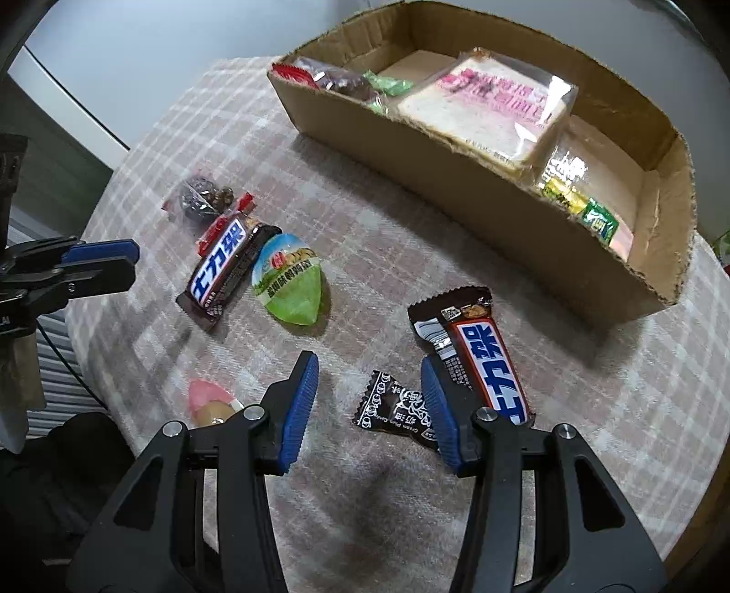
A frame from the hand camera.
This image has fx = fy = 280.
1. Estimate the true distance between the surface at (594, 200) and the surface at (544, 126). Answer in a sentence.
The distance from the surface at (594, 200) to the surface at (544, 126) is 59 mm.
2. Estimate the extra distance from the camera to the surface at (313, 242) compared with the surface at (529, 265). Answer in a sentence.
Taking the surface at (529, 265) as the reference, the surface at (313, 242) is farther away by 38 mm.
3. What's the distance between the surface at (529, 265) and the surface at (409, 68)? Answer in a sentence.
The direct distance between the surface at (529, 265) and the surface at (409, 68) works out to 200 mm.
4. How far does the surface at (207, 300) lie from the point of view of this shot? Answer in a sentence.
The distance from the camera to the surface at (207, 300) is 142 mm.
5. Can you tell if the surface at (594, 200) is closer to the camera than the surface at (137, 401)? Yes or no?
yes
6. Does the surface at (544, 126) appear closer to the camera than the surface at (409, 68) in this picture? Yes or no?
yes
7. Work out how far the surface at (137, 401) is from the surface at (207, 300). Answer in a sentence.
The Euclidean distance from the surface at (137, 401) to the surface at (207, 300) measures 123 mm.
